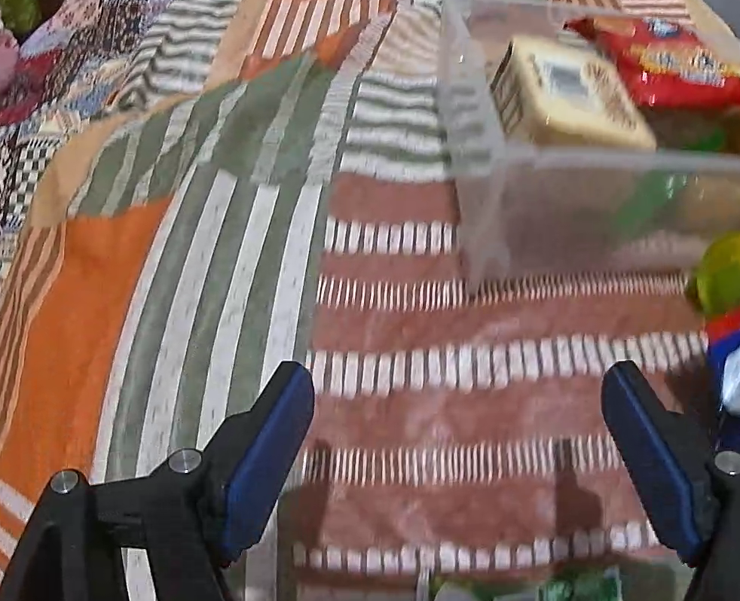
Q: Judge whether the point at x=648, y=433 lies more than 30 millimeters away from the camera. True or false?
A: True
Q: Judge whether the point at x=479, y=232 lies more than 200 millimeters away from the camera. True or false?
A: False
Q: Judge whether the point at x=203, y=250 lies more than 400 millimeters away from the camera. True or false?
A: False
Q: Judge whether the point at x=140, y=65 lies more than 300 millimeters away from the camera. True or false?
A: True
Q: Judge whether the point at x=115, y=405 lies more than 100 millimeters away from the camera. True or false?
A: True
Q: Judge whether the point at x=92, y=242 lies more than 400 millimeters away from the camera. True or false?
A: False
